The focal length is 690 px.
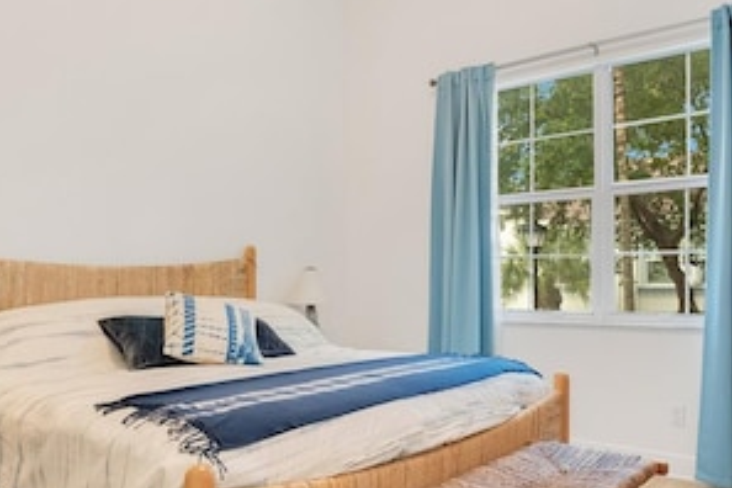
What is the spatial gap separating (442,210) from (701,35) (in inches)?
63.6

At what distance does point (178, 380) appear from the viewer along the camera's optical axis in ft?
7.41

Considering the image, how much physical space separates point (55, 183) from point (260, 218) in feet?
4.29

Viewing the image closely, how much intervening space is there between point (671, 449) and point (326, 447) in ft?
8.21

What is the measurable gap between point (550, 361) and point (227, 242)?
1.99 m

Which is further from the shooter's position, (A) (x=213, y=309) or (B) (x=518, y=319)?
(B) (x=518, y=319)

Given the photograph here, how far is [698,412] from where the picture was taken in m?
3.37

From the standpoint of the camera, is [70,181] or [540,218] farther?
[540,218]

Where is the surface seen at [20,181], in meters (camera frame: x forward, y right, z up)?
(3.11, -1.58, 0.28)

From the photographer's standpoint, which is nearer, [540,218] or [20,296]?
[20,296]

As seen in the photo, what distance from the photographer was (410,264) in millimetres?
4533

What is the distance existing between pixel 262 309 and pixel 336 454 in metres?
1.82

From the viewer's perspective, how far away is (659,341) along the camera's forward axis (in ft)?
11.8

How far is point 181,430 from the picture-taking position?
1.56m

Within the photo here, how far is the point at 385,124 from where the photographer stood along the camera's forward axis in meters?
4.72

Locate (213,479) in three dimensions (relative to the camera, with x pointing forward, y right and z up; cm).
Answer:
(135, -31, -48)

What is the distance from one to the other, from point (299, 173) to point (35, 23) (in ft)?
5.94

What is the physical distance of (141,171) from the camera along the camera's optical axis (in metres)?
3.62

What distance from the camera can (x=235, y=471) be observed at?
1466 mm

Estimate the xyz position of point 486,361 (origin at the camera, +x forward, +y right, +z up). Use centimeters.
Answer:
(281, 49, -49)

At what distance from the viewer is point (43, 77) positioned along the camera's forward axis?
10.6ft
